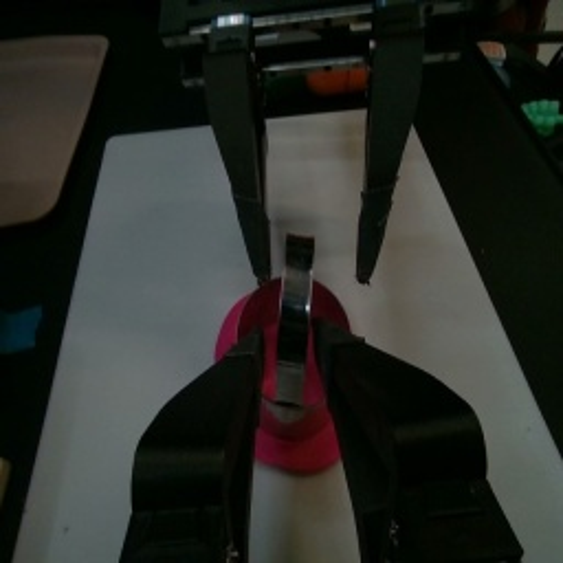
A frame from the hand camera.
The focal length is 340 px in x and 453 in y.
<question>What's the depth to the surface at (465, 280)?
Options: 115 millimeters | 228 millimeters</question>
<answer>228 millimeters</answer>
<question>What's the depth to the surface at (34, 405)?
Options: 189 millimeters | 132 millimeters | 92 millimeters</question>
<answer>189 millimeters</answer>
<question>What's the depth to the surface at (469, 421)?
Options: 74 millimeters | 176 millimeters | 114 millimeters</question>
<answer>74 millimeters</answer>
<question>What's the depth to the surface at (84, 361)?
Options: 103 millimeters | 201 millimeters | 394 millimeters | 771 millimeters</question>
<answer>201 millimeters</answer>
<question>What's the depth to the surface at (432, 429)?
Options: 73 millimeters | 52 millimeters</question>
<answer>73 millimeters</answer>
